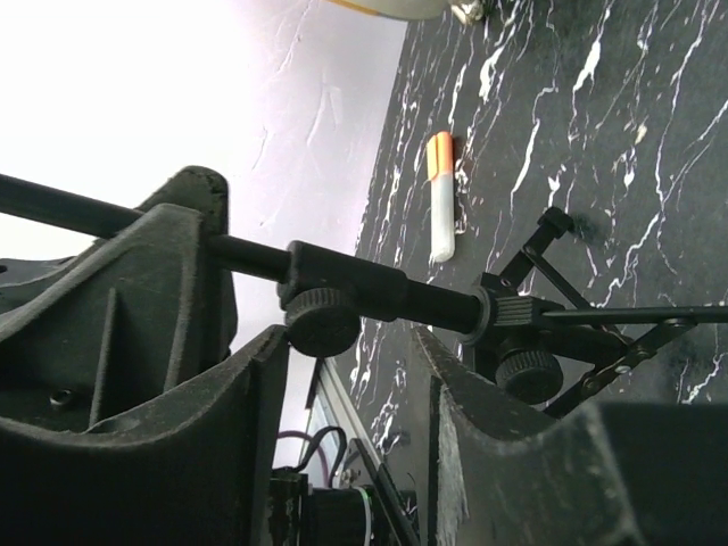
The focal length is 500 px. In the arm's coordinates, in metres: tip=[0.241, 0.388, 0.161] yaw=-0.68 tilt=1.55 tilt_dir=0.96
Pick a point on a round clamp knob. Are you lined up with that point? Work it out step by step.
Round clamp knob: at (323, 322)
Where the gripper would land, going straight down: (344, 336)
Offset right in the image ~ 0.012 m (as if seen from straight overhead; perspective puts the point's pixel left of the landing spot)
Offset up in the image ~ -0.004 m
Image right, in the arm's axes = (cos(yaw), sin(yaw)) = (cos(-0.68), sin(-0.68)) = (0.778, -0.629)
Image up, in the arm's axes = (-sin(yaw), cos(yaw)) = (0.629, 0.778)
Move = offset right * image right + offset up * image up = 0.012 * (0.778, -0.629) + (-0.004) * (0.629, 0.778) = (0.007, -0.011) m
Goal = tip + move = (0.241, 0.388) + (0.007, -0.011) = (0.248, 0.377) m
Distance to move = sqrt(0.007**2 + (-0.011)**2) = 0.013 m
Lined up (within 0.02 m)? 0.013 < 0.02, so yes
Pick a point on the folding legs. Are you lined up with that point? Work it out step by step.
Folding legs: at (524, 341)
Where the gripper would land, going straight down: (344, 336)
Offset right in the image ~ 0.008 m
Offset up in the image ~ 0.004 m
Image right, in the arm's axes = (cos(yaw), sin(yaw)) = (cos(-0.68), sin(-0.68)) = (0.778, -0.629)
Image up, in the arm's axes = (-sin(yaw), cos(yaw)) = (0.629, 0.778)
Move = offset right * image right + offset up * image up = 0.008 * (0.778, -0.629) + 0.004 * (0.629, 0.778) = (0.009, -0.002) m
Goal = tip + move = (0.241, 0.388) + (0.009, -0.002) = (0.250, 0.386) m
Distance to move = sqrt(0.009**2 + (-0.002)**2) = 0.009 m
Lined up (within 0.02 m)? 0.009 < 0.02, so yes
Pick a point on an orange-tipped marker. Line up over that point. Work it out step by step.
Orange-tipped marker: at (440, 199)
Where the gripper would land, going straight down: (344, 336)
Offset right in the image ~ -0.133 m (as if seen from straight overhead; perspective puts the point's pixel right of the landing spot)
Offset up in the image ~ 0.224 m
Image right, in the arm's axes = (cos(yaw), sin(yaw)) = (cos(-0.68), sin(-0.68)) = (0.778, -0.629)
Image up, in the arm's axes = (-sin(yaw), cos(yaw)) = (0.629, 0.778)
Move = offset right * image right + offset up * image up = -0.133 * (0.778, -0.629) + 0.224 * (0.629, 0.778) = (0.037, 0.258) m
Goal = tip + move = (0.241, 0.388) + (0.037, 0.258) = (0.278, 0.646) m
Distance to move = sqrt(0.037**2 + 0.258**2) = 0.261 m
Lined up before moving (within 0.02 m)? 0.261 >= 0.02, so no
